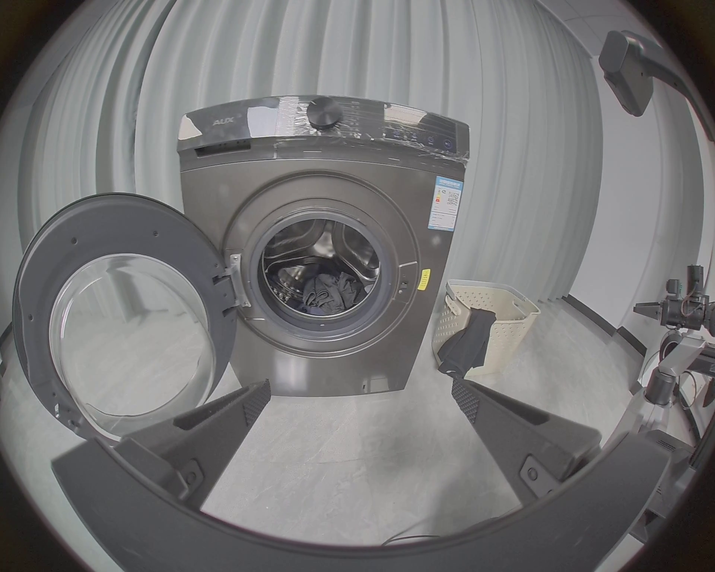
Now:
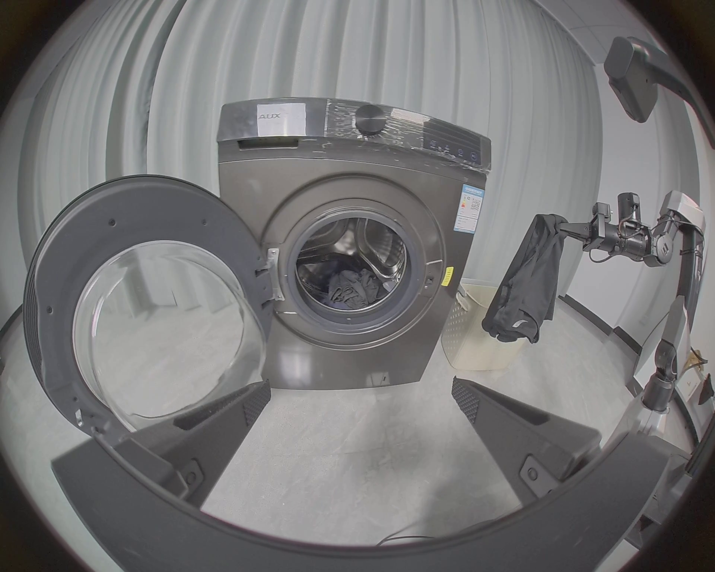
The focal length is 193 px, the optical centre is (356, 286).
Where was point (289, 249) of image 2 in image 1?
[250, 254]
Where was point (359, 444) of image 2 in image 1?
[334, 453]
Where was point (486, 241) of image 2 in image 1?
[484, 239]
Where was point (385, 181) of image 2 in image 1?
[345, 178]
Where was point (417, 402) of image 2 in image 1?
[400, 411]
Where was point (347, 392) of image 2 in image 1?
[327, 399]
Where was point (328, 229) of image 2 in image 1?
[303, 231]
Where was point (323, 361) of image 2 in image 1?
[298, 368]
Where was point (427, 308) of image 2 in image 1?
[404, 315]
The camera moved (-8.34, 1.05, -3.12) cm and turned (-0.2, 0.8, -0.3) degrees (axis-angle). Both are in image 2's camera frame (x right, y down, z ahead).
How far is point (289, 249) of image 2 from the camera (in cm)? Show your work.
Match in image 1: (250, 254)
Lens distortion: too large to triangulate
Depth: about 40.3 cm
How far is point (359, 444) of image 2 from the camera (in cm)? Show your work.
Match in image 1: (334, 453)
Lens distortion: too large to triangulate
Depth: about 50.2 cm
